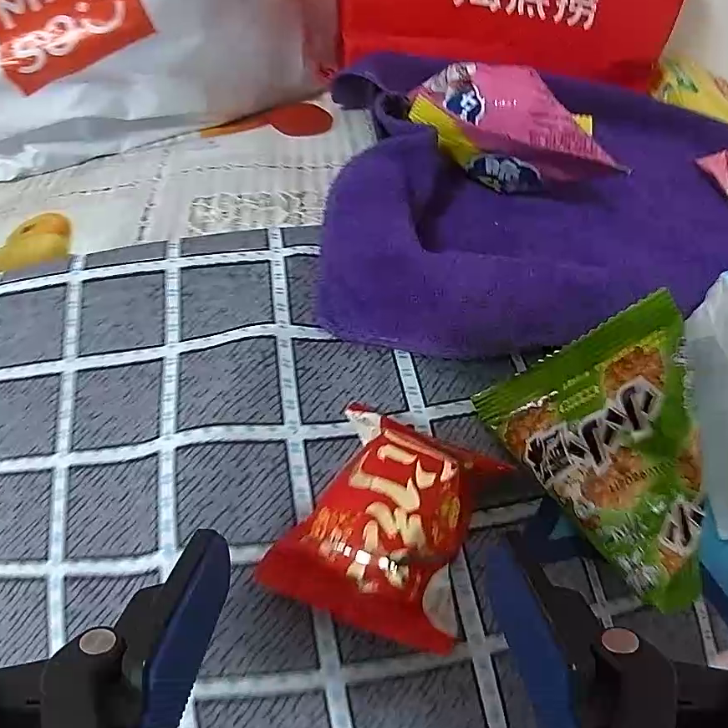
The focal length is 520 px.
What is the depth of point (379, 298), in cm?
17.2
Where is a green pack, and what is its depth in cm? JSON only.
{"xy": [618, 447], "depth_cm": 12.8}
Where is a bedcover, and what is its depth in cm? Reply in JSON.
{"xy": [33, 430], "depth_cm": 16.1}
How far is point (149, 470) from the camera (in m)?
0.156
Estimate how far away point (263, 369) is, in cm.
17.5
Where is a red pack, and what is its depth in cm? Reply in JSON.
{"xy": [384, 539], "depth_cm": 12.9}
